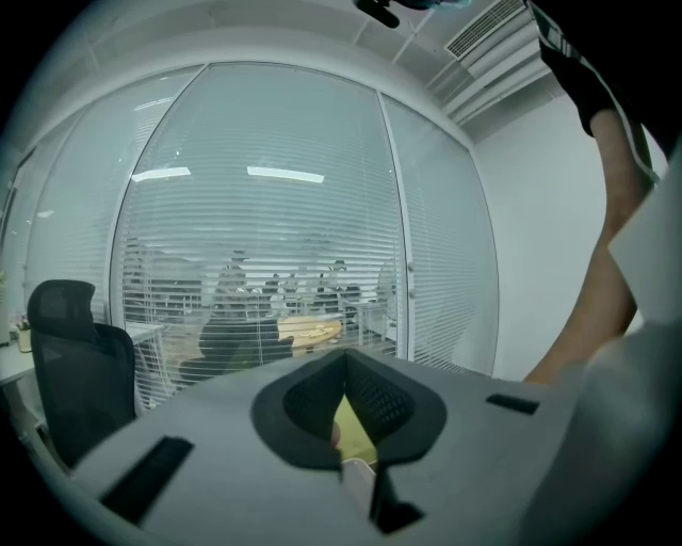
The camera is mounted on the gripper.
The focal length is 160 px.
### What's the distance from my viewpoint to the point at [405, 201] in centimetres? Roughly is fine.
63

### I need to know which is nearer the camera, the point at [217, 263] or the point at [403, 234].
point at [217, 263]

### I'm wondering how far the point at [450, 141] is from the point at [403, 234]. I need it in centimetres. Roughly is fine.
115

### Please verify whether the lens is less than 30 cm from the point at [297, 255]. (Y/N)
N

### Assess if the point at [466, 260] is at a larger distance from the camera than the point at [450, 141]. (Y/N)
N

